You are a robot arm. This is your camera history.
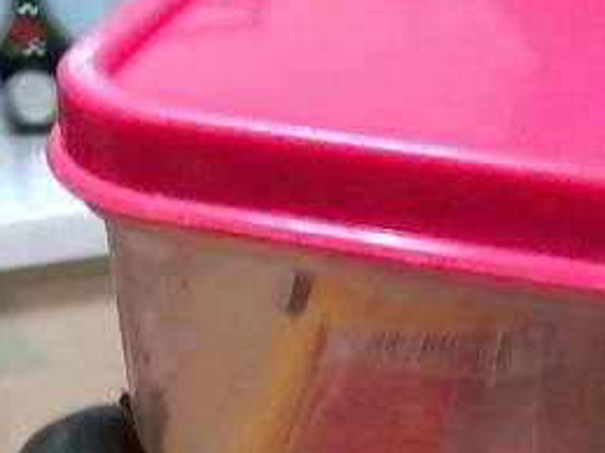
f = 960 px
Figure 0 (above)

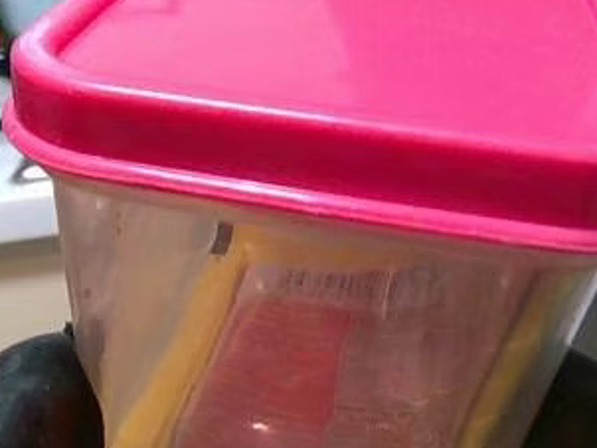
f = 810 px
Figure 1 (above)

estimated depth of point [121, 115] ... 6.6 centimetres
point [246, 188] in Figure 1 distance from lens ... 6.6 centimetres
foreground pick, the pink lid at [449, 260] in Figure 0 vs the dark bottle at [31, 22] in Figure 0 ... The pink lid
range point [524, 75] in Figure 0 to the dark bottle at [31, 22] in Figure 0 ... 102.6 centimetres
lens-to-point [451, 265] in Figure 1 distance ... 7.1 centimetres
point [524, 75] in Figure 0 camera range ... 8.2 centimetres
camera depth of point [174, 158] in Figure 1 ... 6.7 centimetres
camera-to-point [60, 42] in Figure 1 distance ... 7.5 centimetres
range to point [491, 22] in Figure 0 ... 9.8 centimetres
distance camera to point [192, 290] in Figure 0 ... 7.6 centimetres
